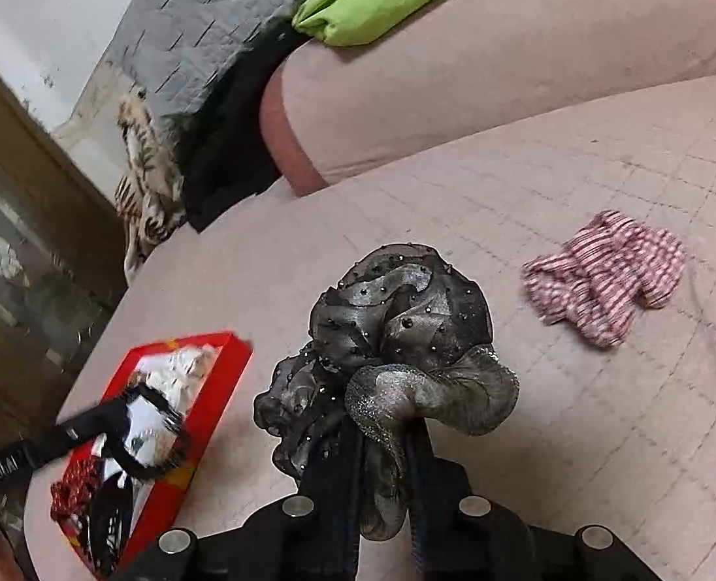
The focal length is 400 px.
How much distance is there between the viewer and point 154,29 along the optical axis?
24.46 inches

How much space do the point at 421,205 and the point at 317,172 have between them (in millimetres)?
276

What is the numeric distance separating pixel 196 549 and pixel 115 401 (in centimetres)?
17.2

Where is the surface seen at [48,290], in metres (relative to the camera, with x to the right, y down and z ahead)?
(-0.990, -0.024, 0.998)

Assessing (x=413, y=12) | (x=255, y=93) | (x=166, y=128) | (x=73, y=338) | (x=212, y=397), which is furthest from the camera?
(x=73, y=338)

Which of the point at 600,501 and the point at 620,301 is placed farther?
the point at 620,301

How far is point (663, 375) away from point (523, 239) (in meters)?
0.145

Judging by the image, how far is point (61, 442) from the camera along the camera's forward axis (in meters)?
0.154

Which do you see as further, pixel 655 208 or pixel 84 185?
pixel 84 185

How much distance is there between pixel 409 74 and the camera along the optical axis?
45.8cm

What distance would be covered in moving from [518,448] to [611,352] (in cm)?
7.0

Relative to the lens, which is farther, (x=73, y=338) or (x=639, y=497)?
(x=73, y=338)

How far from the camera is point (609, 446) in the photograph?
0.477ft

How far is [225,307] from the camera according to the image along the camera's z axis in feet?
1.580

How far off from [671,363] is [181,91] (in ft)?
2.900

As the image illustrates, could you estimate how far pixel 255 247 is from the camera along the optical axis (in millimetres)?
568

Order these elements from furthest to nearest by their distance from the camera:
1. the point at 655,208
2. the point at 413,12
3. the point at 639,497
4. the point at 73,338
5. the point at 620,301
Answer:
the point at 73,338 → the point at 413,12 → the point at 655,208 → the point at 620,301 → the point at 639,497

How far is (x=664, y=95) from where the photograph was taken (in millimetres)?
291

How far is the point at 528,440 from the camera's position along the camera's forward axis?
174 mm

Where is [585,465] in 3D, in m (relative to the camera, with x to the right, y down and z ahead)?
(0.103, 0.078, 0.147)

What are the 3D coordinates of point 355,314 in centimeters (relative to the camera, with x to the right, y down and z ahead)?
(-0.1, 0.8, 12.4)

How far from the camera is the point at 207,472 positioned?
0.947 feet

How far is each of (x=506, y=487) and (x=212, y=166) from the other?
747 mm
